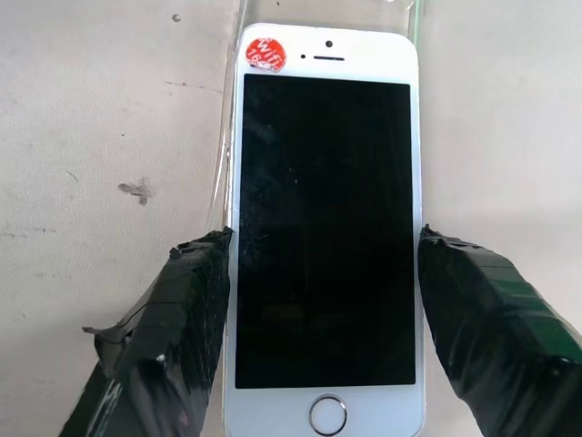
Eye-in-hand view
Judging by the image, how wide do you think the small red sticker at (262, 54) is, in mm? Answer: 11 millimeters
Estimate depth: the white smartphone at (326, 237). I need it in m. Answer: 0.10 meters
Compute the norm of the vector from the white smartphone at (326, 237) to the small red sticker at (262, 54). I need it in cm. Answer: 5 centimeters
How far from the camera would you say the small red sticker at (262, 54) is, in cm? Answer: 10 centimeters
